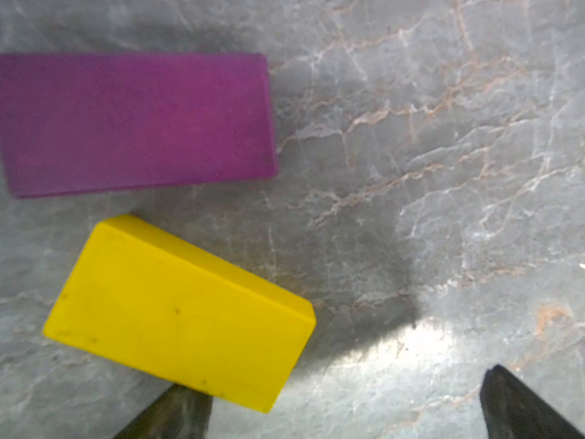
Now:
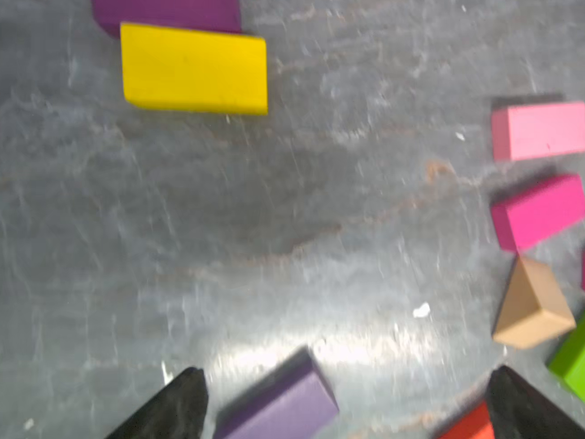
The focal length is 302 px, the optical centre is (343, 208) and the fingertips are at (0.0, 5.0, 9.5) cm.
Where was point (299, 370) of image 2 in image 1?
out of view
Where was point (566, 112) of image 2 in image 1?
out of view
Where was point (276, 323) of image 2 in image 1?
out of view
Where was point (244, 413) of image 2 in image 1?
out of view
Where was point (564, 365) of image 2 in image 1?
out of view
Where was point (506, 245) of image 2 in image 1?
out of view
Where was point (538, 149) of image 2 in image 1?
out of view
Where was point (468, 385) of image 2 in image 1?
out of view
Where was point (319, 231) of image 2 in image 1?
[388, 427]
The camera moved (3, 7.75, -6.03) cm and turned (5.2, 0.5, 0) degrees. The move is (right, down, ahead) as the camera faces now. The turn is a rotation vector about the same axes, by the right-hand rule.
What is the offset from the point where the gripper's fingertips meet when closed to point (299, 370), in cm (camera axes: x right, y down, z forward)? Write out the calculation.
Same point in image 1: out of view, so can't triangulate
Estimated depth ≈ 16.5 cm
Right of the camera ≈ -2.4 cm
Down from the camera ≈ 8.3 cm
From the fingertips = (right, down, depth) − fingertips = (-2.4, 8.3, 16.5) − (0.0, 5.0, 9.5) = (-2.4, 3.3, 7.0) cm
Between the fingers? no
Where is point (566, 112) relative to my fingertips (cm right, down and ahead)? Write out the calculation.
Same point in image 1: out of view, so can't triangulate
Estimated depth ≈ 19.0 cm
Right of the camera ≈ 14.0 cm
Down from the camera ≈ -5.7 cm
From the fingertips = (right, down, depth) − fingertips = (14.0, -5.7, 19.0) − (0.0, 5.0, 9.5) = (14.0, -10.7, 9.5) cm
Between the fingers? no
